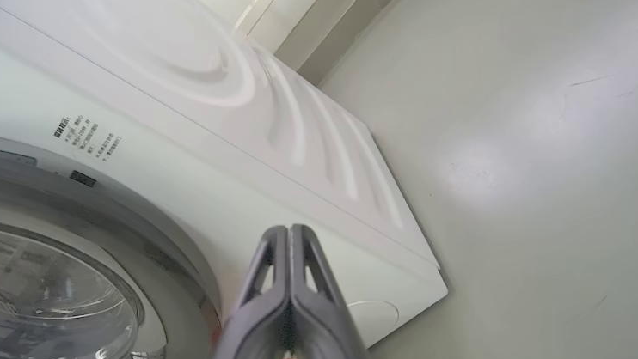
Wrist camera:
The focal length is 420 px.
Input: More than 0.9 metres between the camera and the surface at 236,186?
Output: no
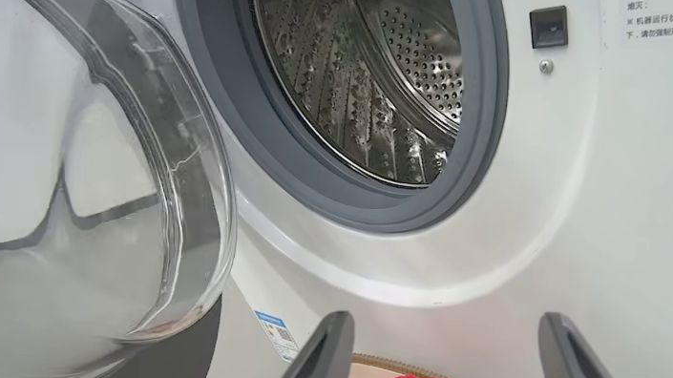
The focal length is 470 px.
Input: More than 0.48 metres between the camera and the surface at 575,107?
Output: no
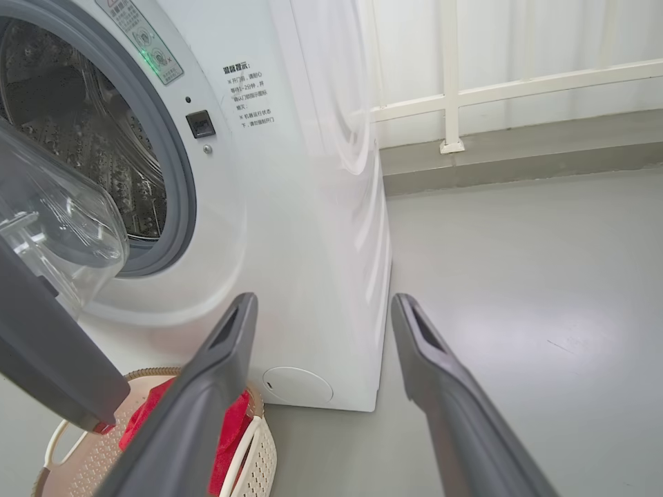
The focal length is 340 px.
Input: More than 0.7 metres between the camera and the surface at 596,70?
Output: yes
